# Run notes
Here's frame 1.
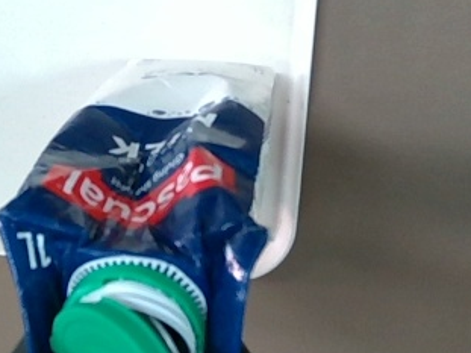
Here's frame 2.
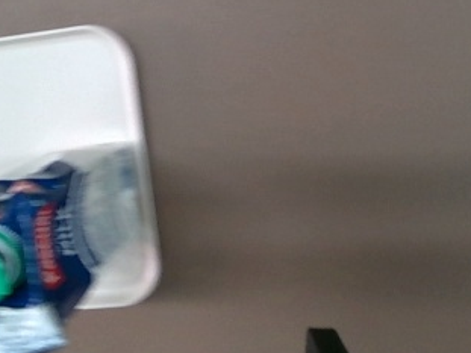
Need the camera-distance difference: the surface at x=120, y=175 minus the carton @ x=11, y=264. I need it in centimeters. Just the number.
14.7
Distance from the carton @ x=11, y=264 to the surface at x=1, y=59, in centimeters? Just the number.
21.1
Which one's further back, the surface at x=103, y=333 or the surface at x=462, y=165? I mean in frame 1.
surface at x=462, y=165
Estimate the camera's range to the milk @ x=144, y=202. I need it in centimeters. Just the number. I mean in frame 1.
13.0
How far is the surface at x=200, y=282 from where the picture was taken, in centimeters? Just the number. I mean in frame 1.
11.5
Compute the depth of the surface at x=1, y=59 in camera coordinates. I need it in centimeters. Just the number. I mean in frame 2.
43.3
